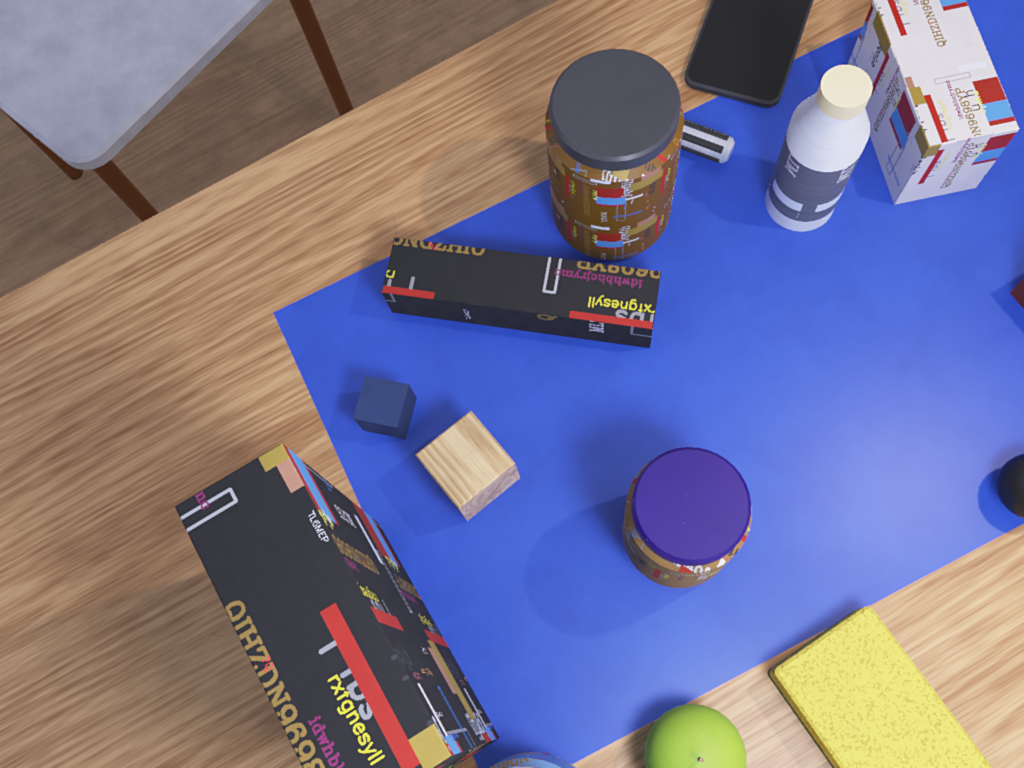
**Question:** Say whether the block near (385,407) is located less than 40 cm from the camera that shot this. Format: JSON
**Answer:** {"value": false}

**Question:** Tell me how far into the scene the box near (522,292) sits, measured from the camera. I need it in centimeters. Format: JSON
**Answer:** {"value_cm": 66.8}

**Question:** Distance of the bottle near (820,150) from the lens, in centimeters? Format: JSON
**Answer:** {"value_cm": 61.2}

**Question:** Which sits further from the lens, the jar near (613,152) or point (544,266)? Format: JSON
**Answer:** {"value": "point (544,266)"}

